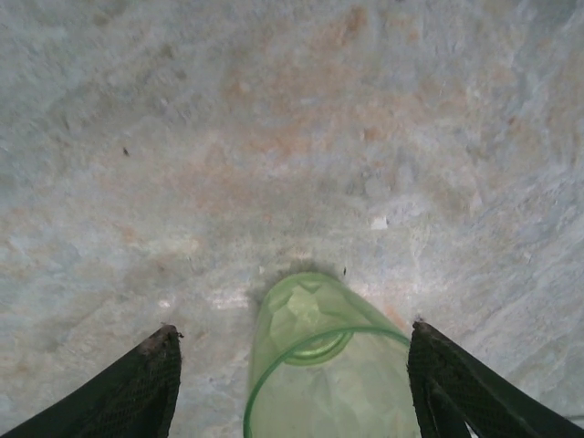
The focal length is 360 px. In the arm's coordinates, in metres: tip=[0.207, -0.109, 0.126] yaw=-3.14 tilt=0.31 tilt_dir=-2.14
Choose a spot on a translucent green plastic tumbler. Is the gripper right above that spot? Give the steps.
Translucent green plastic tumbler: pixel (329, 373)
Where the gripper would land: (259, 232)
Error right in the picture: about 0.045 m
Error up in the picture: about -0.100 m
Picture right, in the arm's axes = (cos(yaw), sin(yaw)) = (cos(-3.14), sin(-3.14)) = (-1.000, -0.002)
Picture up, in the arm's axes = (-sin(yaw), cos(yaw)) = (0.002, -1.000)
Move = error right * picture right + error up * picture up = 0.045 * (-1.000, -0.002) + (-0.100) * (0.002, -1.000) = (-0.045, 0.100) m
Target = tip + move = (0.207, -0.109) + (-0.045, 0.100) = (0.162, -0.009) m
Distance to move = sqrt((-0.045)^2 + 0.100^2) = 0.110 m
Lined up (within 0.02 m)? 0.110 >= 0.02, so no
